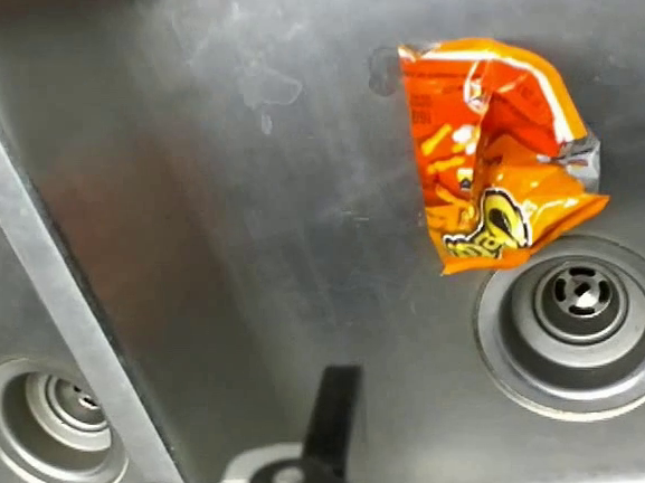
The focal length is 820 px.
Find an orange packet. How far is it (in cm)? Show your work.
Location: (478, 158)
Edge pixels: (488, 39), (525, 261)
Apparent size = √((525 - 488)² + (261 - 39)²) = 225 px
Physical size ≈ 10.3 cm
Distance = focal length · physical size / apparent size = 820 · 10.3 / 225 = 37.5 cm
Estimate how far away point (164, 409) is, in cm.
39.2
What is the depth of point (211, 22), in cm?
41.8
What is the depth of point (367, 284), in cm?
47.4
